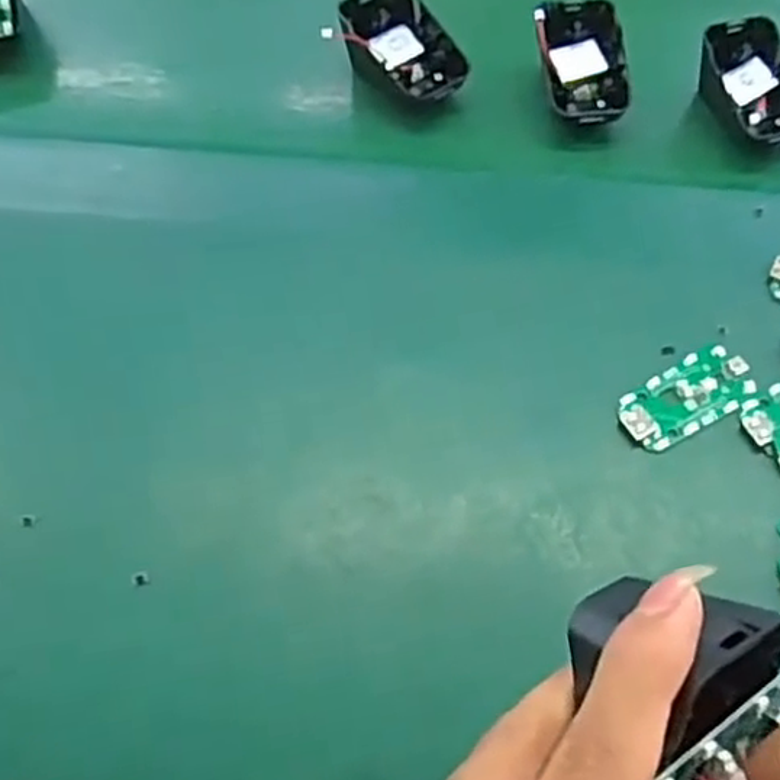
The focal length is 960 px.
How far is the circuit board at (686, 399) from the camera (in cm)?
41.5
